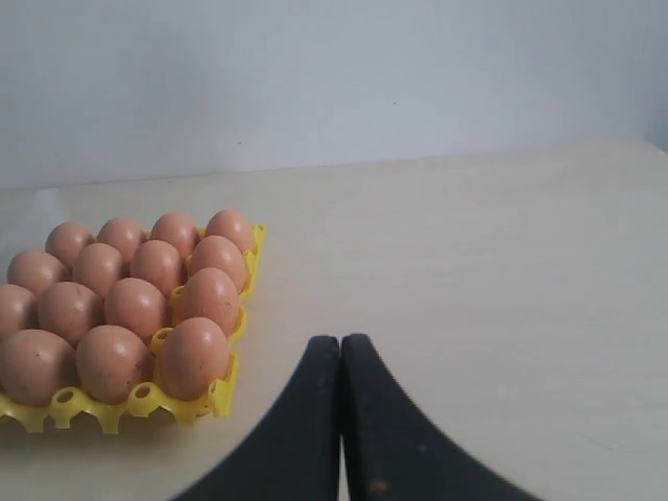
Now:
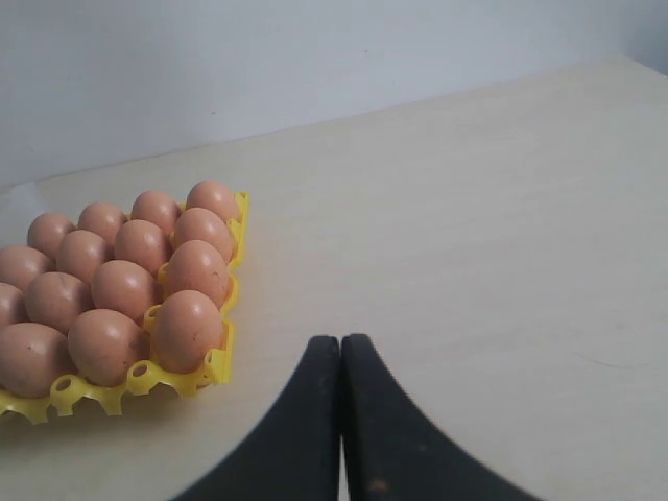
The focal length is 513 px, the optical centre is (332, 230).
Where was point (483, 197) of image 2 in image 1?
[497, 257]
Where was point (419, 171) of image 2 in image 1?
[435, 223]
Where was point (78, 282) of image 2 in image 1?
[93, 295]
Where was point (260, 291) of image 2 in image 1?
[267, 325]
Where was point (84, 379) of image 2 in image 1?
[86, 393]
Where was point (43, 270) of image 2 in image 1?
[58, 279]
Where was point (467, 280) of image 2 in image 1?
[474, 339]
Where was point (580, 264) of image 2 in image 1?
[589, 337]
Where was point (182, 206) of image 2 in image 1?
[201, 231]
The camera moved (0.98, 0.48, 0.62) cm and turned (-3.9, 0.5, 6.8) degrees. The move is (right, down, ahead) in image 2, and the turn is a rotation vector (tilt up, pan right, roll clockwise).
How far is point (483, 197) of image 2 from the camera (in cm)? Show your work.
In image 1: (497, 257)
Lens distortion: small
Without the rotation = (497, 257) rotated by (3.9, -0.5, -6.8) degrees = (492, 203)
Disparity in x = 492 - 483 = 9 px, too small to triangulate
Depth by eye ~ 47.3 cm
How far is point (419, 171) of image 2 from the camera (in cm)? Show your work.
In image 1: (435, 223)
Lens distortion: small
Without the rotation = (435, 223) rotated by (3.9, -0.5, -6.8) degrees = (427, 176)
Disparity in x = 427 - 419 = 8 px, too small to triangulate
Depth by eye ~ 53.3 cm
